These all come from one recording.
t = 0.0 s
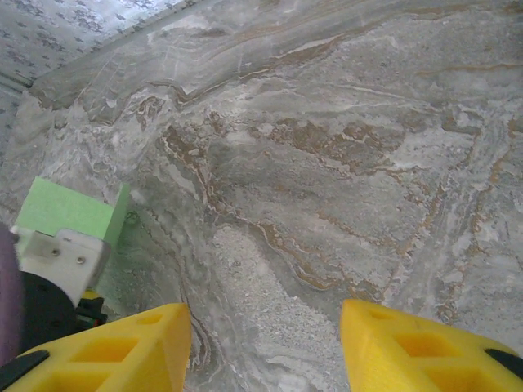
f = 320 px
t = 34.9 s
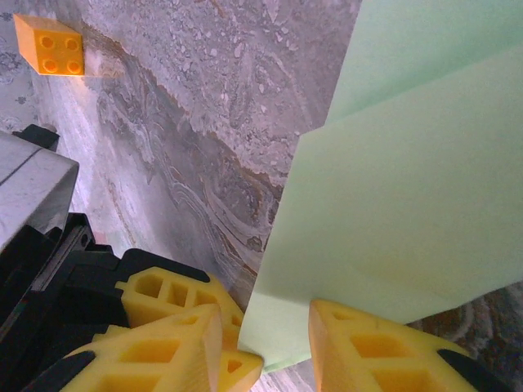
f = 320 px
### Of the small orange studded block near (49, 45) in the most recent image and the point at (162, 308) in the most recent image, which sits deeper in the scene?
the small orange studded block near (49, 45) in the most recent image

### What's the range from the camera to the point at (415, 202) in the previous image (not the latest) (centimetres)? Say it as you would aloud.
twenty-three centimetres

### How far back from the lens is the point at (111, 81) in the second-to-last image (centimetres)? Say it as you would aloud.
forty-nine centimetres

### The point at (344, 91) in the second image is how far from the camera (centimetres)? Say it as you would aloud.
seven centimetres

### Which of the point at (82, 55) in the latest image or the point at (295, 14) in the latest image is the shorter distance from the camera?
the point at (295, 14) in the latest image

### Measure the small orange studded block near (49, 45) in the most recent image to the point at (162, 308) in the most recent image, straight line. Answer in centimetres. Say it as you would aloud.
twenty-three centimetres

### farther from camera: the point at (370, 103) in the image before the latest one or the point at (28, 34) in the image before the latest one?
the point at (28, 34) in the image before the latest one

